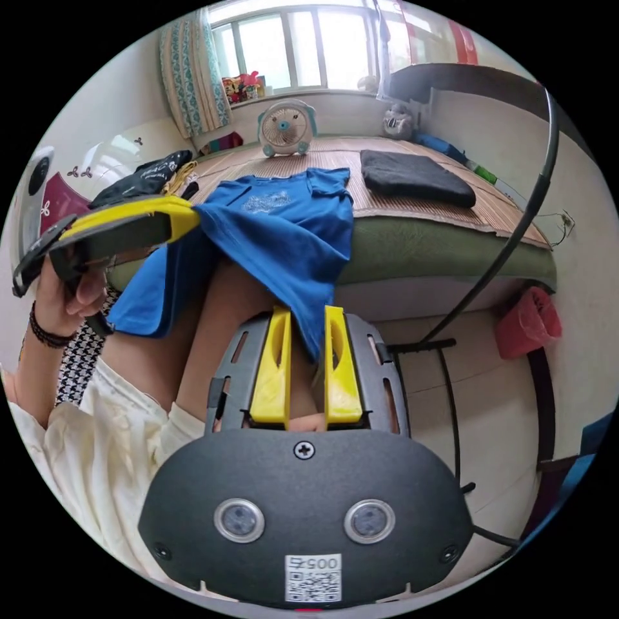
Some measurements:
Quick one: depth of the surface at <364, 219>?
344 millimetres
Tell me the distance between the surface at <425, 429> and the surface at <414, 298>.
506 millimetres
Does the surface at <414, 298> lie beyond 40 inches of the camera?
No
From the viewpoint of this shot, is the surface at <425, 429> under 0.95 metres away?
Yes
